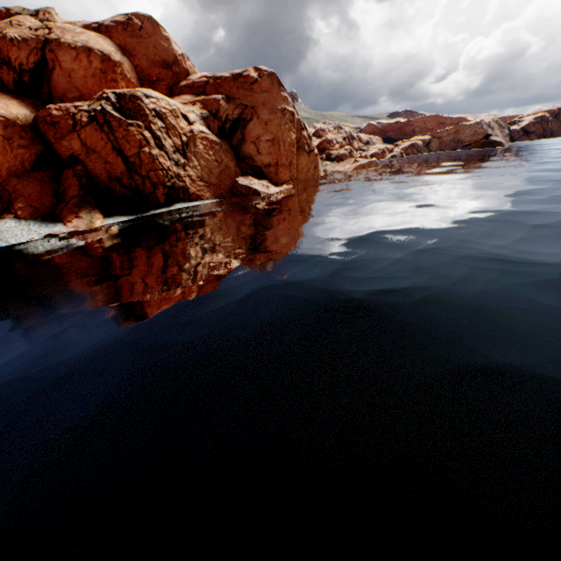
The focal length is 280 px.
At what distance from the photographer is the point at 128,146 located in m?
37.7

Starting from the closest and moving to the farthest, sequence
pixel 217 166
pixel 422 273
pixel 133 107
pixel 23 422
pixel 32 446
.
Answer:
pixel 32 446
pixel 23 422
pixel 422 273
pixel 133 107
pixel 217 166

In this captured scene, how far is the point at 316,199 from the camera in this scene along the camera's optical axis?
3544cm

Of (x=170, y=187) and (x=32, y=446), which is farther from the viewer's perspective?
(x=170, y=187)

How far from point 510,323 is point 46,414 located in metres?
15.1

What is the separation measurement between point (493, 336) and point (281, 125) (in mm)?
49988

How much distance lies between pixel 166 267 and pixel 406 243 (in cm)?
1559

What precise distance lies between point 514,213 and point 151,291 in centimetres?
2623

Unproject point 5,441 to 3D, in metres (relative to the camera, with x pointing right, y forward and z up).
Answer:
(-7.31, 7.46, -4.28)

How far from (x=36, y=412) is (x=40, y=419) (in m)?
0.44

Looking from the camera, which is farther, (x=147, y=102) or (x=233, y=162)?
(x=233, y=162)

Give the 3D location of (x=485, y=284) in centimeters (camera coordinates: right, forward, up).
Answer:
(896, 1228, -17)

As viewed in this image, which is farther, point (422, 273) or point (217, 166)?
point (217, 166)

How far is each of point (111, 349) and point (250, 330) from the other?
530 centimetres

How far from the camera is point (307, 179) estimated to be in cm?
5725

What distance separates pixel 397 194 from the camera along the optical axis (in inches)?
1303

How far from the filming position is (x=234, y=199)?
42312 millimetres

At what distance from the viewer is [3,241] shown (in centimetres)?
2977

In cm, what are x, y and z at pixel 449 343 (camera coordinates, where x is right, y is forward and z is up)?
(549, 913, -204)

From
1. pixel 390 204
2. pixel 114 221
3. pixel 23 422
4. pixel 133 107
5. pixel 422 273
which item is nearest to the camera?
pixel 23 422

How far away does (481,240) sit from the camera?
17016mm

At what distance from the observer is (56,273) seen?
1959 cm

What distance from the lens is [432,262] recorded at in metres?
14.9
